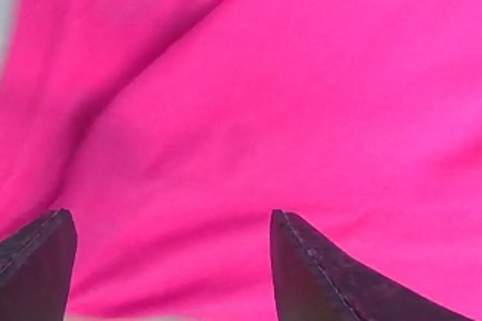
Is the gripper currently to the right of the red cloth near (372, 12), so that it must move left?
No.
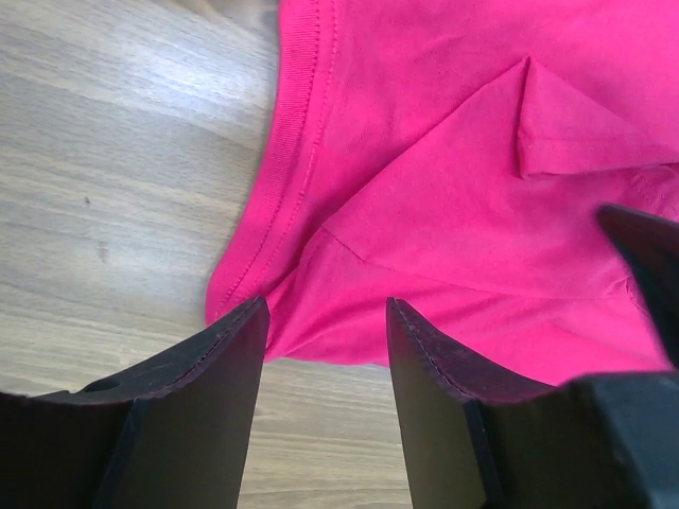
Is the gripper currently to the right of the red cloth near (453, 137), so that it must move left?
No.
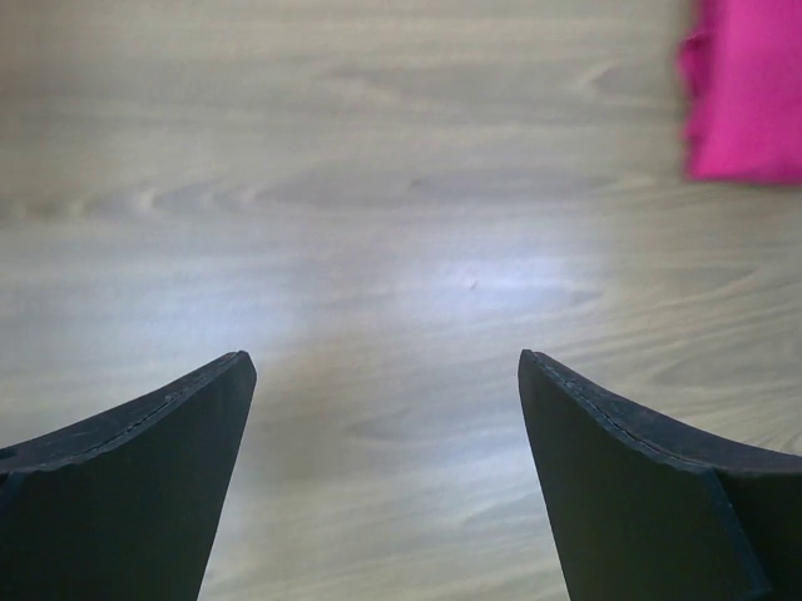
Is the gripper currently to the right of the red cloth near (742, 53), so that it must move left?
No.
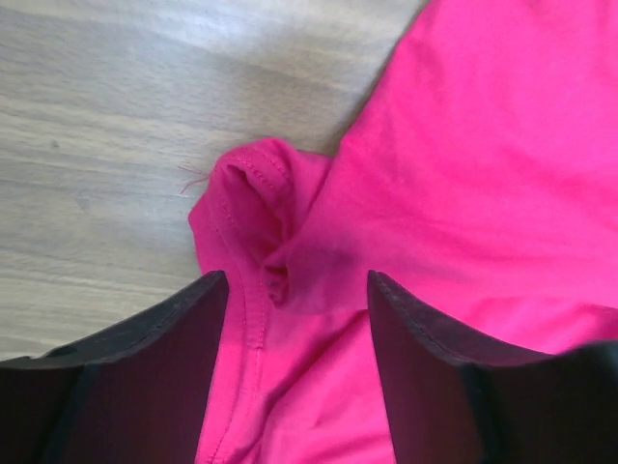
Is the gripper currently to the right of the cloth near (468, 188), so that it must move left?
No.
